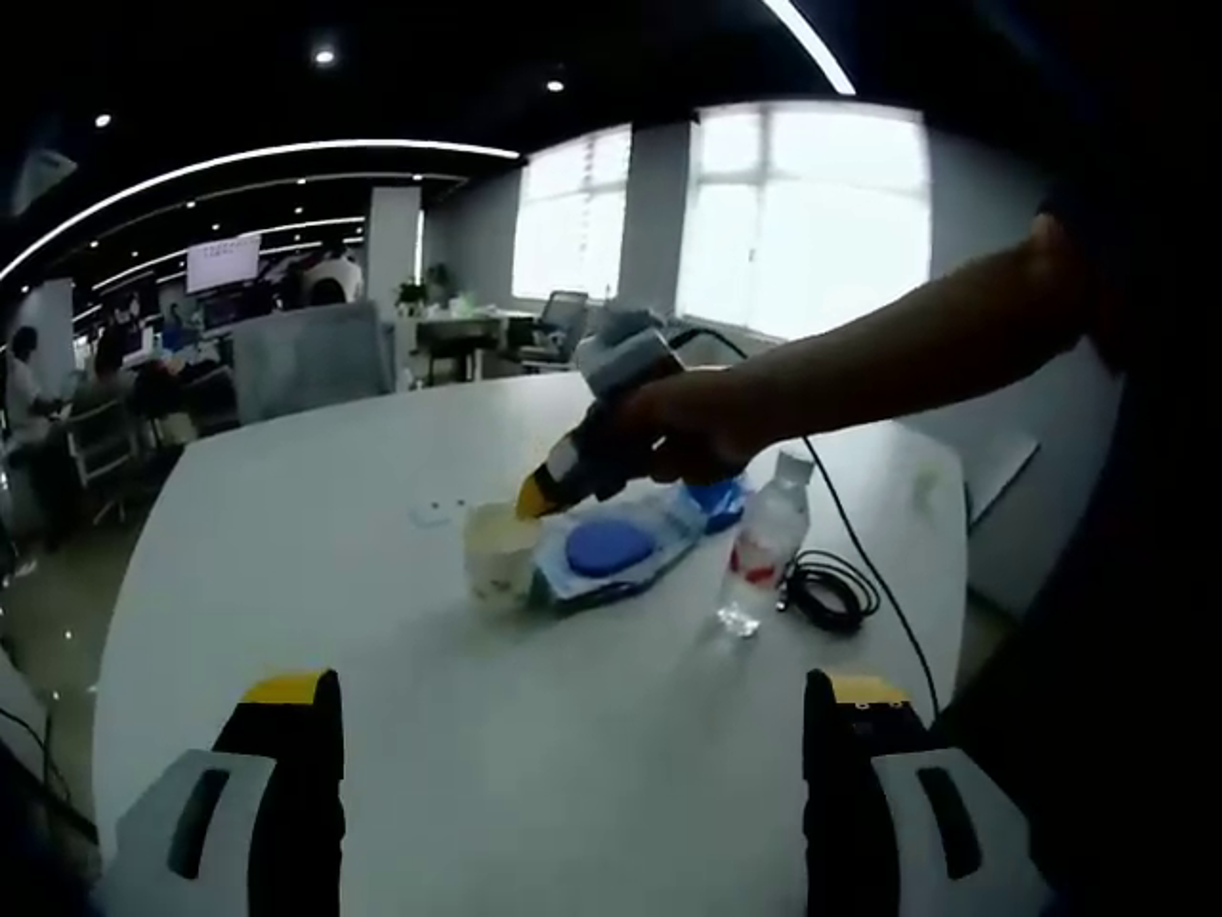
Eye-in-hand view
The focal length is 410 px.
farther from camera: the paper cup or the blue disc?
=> the blue disc
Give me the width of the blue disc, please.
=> roughly 0.101 meters
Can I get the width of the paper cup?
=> roughly 0.056 meters
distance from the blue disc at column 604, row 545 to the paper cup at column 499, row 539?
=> roughly 0.137 meters
